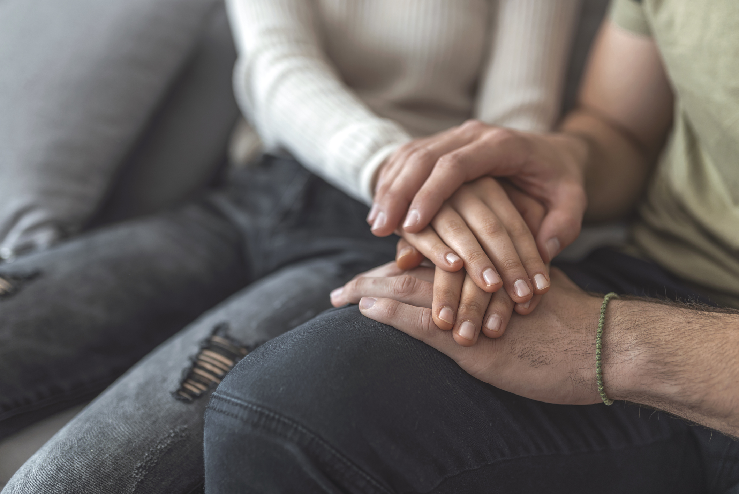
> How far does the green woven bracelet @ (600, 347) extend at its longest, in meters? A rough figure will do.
About 0.07m, I think.
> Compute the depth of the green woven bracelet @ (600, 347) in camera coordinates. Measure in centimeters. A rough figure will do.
It's about 33cm away.
